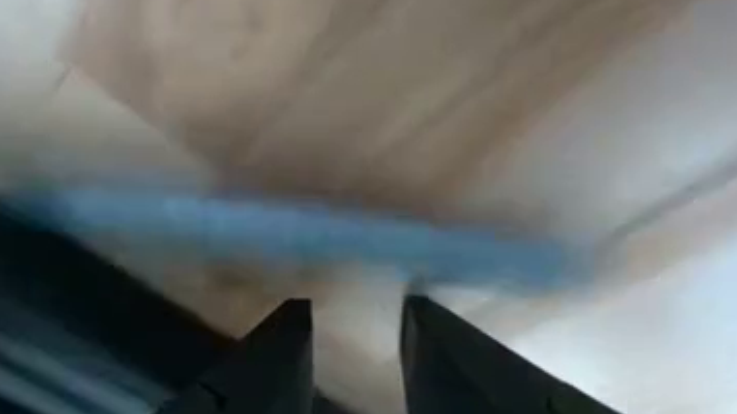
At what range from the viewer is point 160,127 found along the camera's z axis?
0.291 ft

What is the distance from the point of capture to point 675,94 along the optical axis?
0.256 ft

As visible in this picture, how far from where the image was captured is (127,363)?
0.112 metres

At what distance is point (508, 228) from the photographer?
94 mm

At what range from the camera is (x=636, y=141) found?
8.2 centimetres

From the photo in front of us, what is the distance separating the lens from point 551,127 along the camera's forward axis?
8.2cm

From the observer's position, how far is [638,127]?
8.1 centimetres

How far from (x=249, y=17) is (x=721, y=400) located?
0.095 m

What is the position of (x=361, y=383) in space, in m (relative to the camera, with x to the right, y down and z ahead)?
(-0.002, 0.032, 0.121)

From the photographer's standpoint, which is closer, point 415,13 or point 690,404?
point 415,13

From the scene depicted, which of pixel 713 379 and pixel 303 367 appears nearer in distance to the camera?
pixel 303 367

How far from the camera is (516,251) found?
0.096 meters

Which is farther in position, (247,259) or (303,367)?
(247,259)

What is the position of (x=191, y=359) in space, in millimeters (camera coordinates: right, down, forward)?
(-32, 27, 116)

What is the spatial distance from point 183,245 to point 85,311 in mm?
22

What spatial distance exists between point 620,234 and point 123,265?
77mm

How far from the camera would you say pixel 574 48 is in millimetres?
75

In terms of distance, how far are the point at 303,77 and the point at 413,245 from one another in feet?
0.099

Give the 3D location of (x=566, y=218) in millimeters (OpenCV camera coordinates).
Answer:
(26, 2, 91)

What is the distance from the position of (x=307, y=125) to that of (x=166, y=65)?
0.019 meters

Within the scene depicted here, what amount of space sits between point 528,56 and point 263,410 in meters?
0.048
